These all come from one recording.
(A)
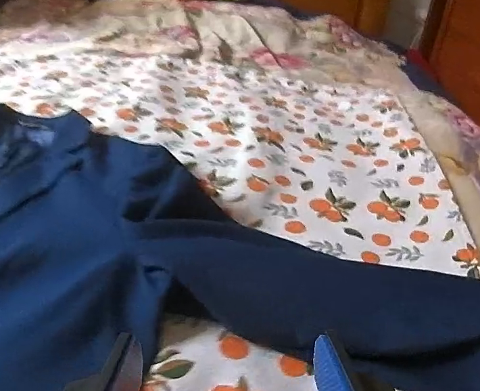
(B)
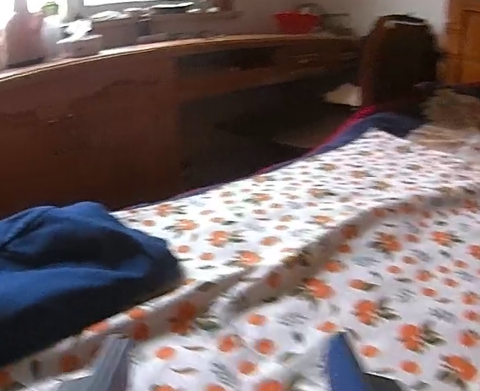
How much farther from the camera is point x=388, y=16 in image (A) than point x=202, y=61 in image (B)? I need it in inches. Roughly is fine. 9
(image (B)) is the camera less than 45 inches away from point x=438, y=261 yes
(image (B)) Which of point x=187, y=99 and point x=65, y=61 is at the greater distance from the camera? point x=187, y=99
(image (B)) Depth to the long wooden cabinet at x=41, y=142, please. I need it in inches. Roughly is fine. 39
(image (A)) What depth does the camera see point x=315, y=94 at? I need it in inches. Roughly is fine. 31
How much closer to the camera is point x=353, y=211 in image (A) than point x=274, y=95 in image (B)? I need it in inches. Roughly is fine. 49
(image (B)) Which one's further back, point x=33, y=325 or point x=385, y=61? point x=385, y=61
